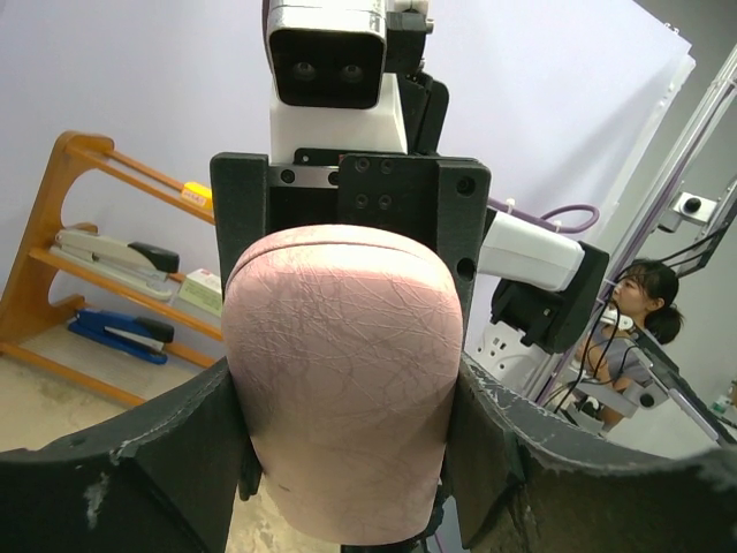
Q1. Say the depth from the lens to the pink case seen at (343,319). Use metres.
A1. 0.097

